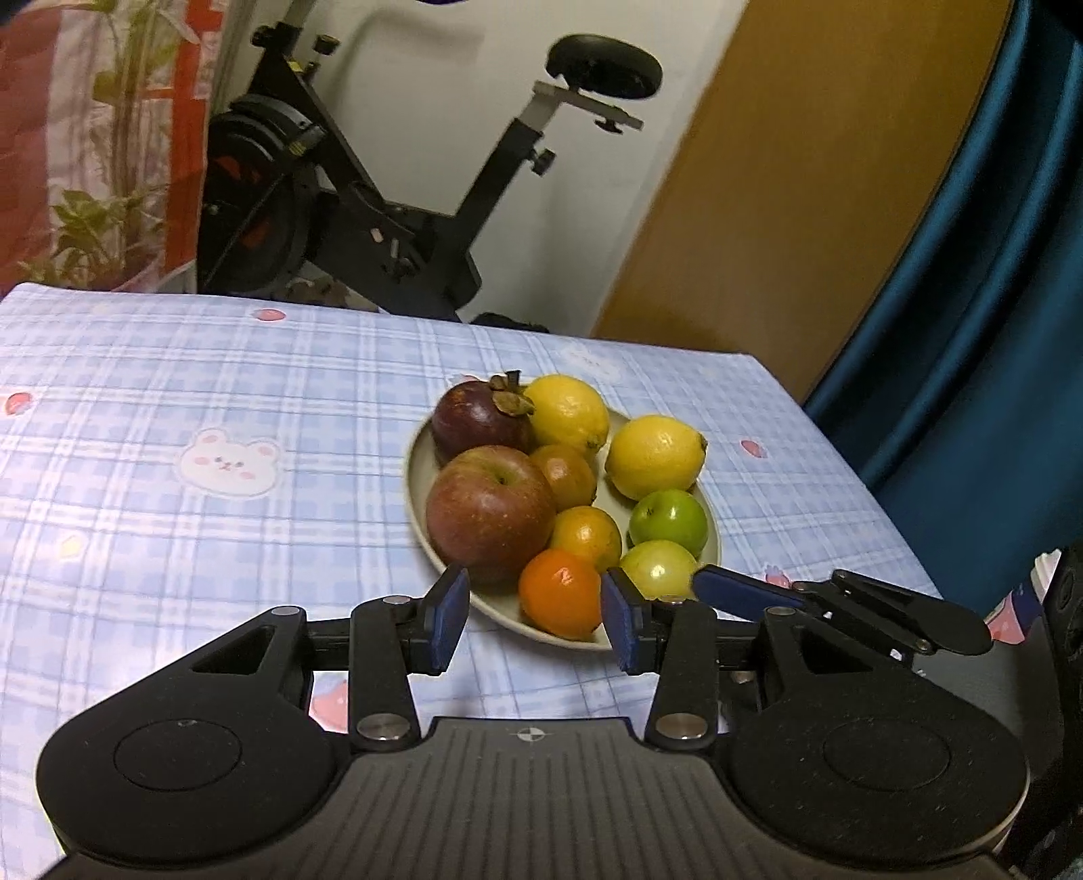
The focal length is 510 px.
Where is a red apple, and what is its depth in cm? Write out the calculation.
Position in the image: (491, 508)
Edges: (443, 560), (534, 464)
Span in the image = sqrt((534 - 443)^2 + (560 - 464)^2) = 132 px
Physical span: about 6.1 cm
Distance from the camera = focal length * physical span / span in the image = 510 * 6.1 / 132 = 23.6 cm
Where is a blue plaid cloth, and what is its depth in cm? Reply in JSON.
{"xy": [133, 554], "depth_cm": 18.7}
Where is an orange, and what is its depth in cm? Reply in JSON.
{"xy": [558, 585], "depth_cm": 21.3}
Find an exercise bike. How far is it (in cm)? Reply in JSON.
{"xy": [269, 215], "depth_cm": 87.6}
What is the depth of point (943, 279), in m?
0.450
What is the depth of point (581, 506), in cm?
26.8
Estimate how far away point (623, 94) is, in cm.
66.8
